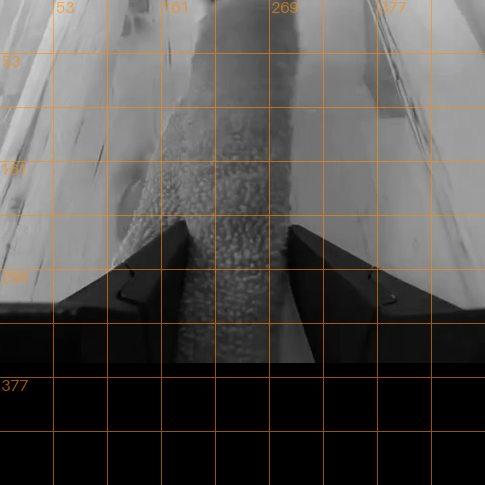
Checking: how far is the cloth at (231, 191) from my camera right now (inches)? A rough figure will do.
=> approximately 4 in
